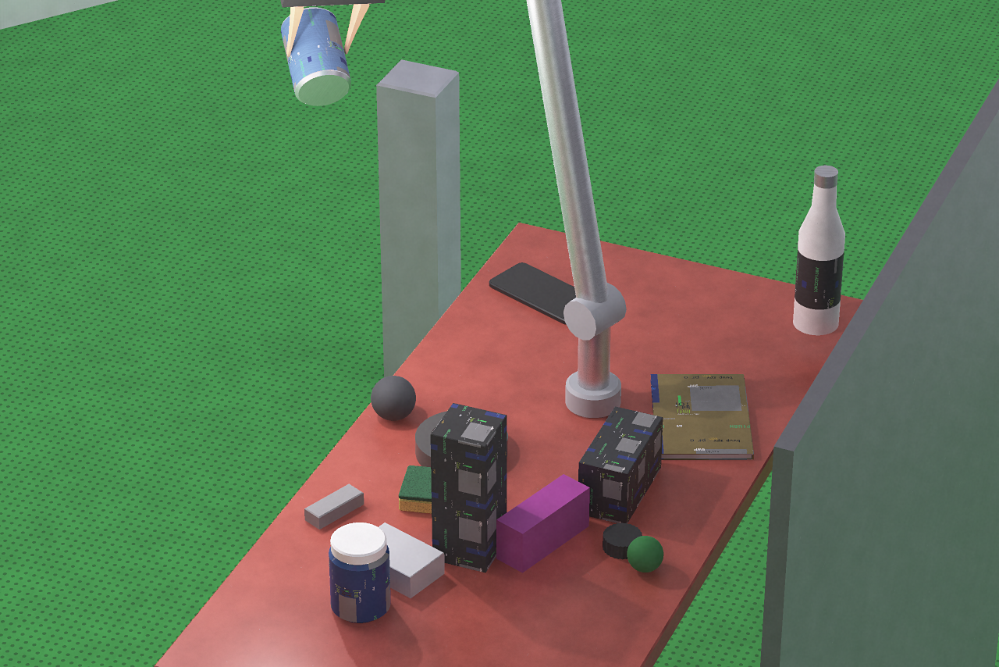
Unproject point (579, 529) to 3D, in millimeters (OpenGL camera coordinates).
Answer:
(95, -234, -3544)

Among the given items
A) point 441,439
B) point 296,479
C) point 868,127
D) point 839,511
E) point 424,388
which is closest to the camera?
point 839,511

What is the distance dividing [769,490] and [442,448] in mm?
1750

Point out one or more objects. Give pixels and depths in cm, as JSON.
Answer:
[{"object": "book", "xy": [702, 416], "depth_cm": 373.1}, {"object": "jar", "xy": [359, 572], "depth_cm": 335.7}]

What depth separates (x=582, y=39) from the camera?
21.107ft

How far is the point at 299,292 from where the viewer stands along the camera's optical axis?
5590mm

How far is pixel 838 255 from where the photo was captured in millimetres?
3843

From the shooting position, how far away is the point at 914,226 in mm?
3148

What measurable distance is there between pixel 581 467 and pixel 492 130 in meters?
2.633

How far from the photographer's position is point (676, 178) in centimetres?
594.1

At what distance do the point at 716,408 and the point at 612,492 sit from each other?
26.5 centimetres

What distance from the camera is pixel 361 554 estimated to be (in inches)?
131.85

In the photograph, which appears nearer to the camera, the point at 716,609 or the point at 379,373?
the point at 716,609

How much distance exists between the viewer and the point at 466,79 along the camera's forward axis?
6284 mm

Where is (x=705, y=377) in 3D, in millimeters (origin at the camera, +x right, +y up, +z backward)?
(263, -56, -3803)

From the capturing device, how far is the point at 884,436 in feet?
10.420

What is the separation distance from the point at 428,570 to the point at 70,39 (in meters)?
3.233

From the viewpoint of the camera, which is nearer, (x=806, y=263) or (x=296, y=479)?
(x=806, y=263)
